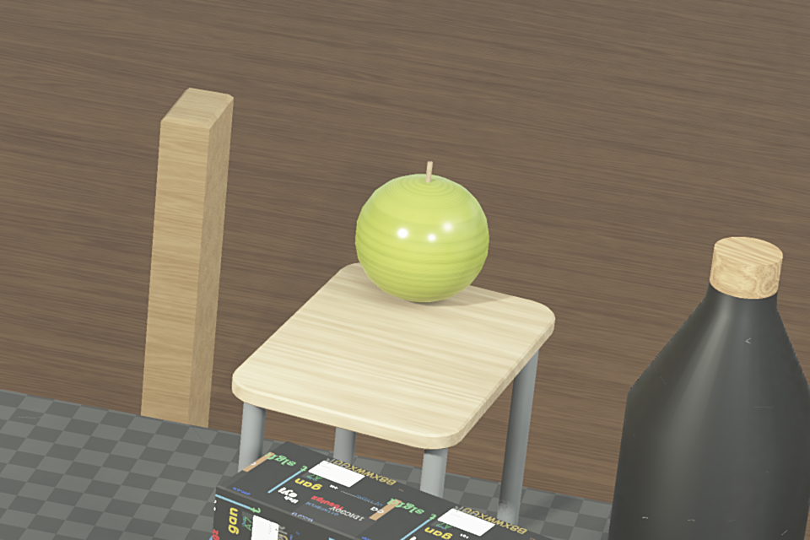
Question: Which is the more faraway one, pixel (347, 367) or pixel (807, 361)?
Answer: Pixel (807, 361).

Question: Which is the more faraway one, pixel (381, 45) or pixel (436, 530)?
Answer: Pixel (381, 45).

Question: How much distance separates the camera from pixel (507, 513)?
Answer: Roughly 1.66 metres.

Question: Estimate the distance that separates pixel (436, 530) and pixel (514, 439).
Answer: Roughly 0.22 metres.

